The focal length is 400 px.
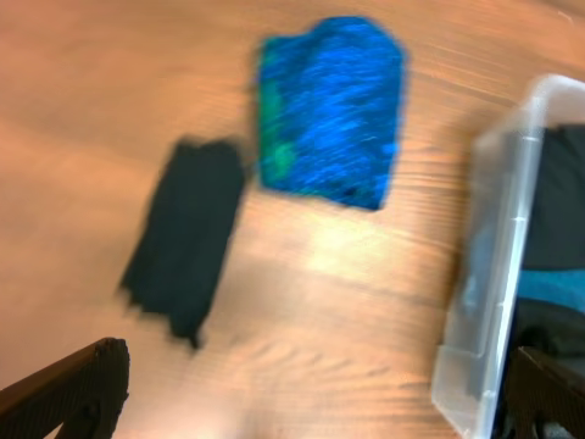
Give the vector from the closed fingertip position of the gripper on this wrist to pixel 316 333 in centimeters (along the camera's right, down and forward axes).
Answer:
(2.4, 9.9, 36.7)

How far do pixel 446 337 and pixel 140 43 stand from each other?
506 millimetres

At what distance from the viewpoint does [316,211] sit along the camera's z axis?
18.75 inches

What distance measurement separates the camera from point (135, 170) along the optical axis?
18.15 inches

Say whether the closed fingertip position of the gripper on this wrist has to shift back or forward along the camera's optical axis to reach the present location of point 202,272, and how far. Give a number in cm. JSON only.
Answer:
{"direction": "forward", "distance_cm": 33.9}

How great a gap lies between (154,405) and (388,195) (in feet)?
1.181

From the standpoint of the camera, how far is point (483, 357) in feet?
1.169

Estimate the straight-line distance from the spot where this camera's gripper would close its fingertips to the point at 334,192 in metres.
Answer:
0.353

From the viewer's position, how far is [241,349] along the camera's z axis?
453 millimetres

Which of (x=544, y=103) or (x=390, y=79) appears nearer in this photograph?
(x=544, y=103)

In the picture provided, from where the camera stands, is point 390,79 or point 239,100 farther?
point 239,100

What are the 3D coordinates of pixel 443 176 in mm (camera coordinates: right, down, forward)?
(194, -55, 497)

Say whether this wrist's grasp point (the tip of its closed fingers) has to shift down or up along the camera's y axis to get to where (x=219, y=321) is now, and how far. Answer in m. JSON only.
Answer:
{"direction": "down", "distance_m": 0.081}

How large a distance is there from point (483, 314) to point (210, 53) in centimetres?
42.5

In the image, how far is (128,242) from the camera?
45.3 cm

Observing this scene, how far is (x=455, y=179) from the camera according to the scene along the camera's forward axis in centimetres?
49.8

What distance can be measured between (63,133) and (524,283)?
21.56 inches

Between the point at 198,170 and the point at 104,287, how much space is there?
16.6 cm

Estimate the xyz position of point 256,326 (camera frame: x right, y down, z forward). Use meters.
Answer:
(-0.040, 0.122, 0.457)

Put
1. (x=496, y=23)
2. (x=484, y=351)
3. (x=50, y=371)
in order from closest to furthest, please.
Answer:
1. (x=50, y=371)
2. (x=484, y=351)
3. (x=496, y=23)

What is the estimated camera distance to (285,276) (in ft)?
1.526

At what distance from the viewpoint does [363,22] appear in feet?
1.457

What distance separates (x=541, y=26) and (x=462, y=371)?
1.590 feet

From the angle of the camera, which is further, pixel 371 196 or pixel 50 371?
pixel 371 196

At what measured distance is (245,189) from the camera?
0.470 m

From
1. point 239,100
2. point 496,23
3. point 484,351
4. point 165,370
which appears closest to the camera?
point 484,351

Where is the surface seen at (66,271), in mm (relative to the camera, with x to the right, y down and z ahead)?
(-246, 57, 444)
